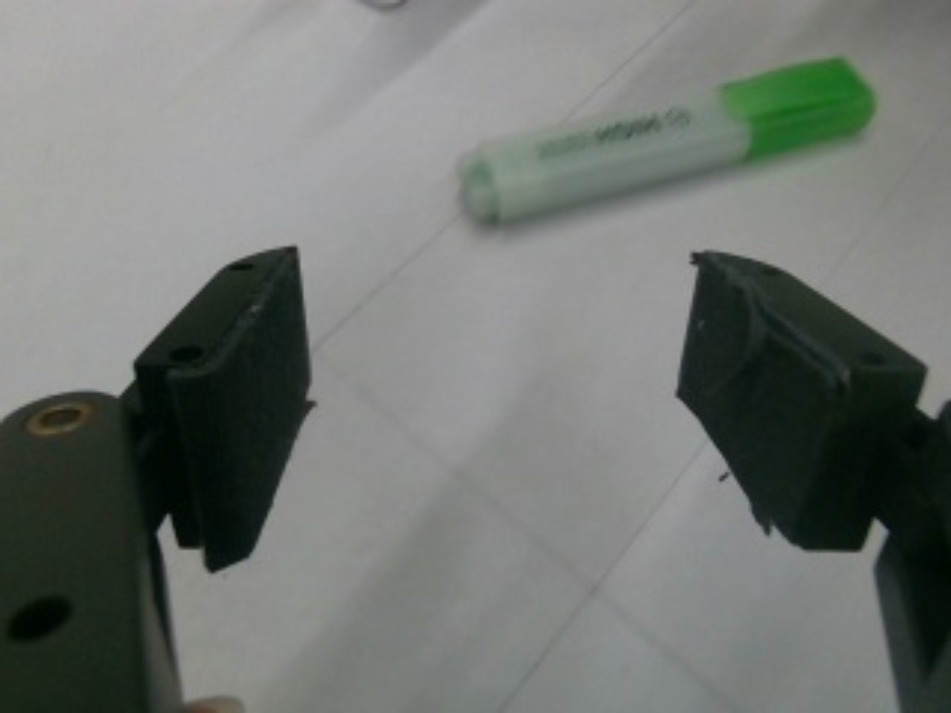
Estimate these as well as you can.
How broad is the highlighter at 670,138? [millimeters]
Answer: Just about 20 mm.
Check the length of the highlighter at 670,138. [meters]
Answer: My estimate is 0.121 m.
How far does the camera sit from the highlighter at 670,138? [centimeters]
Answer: Looks like 18.1 cm.
